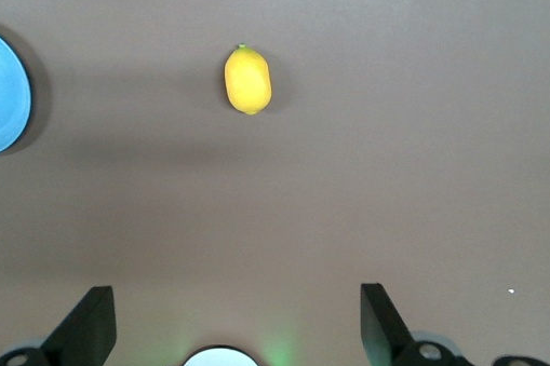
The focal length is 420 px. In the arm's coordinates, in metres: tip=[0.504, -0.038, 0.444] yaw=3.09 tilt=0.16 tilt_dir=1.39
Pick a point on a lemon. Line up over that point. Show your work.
Lemon: at (247, 81)
Spot straight below the gripper: (260, 102)
Gap right in the image ≈ -0.015 m
Gap up in the image ≈ 0.027 m
Image right, in the arm's axes = (cos(yaw), sin(yaw)) = (cos(3.09), sin(3.09)) = (-0.999, 0.052)
Image up, in the arm's axes = (-sin(yaw), cos(yaw)) = (-0.052, -0.999)
Move = gap right × image right + gap up × image up = -0.015 × (-0.999, 0.052) + 0.027 × (-0.052, -0.999) = (0.014, -0.028) m
Goal = tip + move = (0.504, -0.038) + (0.014, -0.028) = (0.518, -0.066) m
Distance to move = √(0.014² + (-0.028)²) = 0.031 m
Lined up before moving (within 0.02 m)? 0.031 ≥ 0.02, so no
